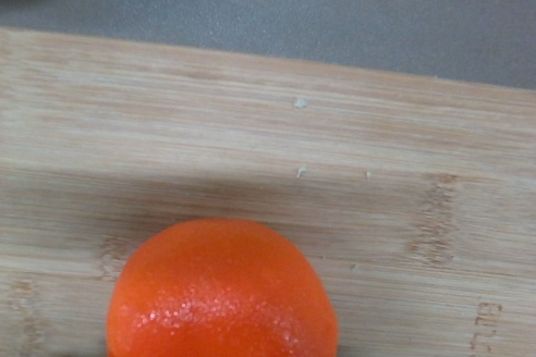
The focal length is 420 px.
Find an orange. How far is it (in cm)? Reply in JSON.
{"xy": [222, 323], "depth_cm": 11.1}
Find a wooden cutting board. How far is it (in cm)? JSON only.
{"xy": [423, 191], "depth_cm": 16.2}
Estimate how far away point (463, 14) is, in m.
0.163
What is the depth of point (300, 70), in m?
0.153
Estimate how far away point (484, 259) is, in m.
0.167
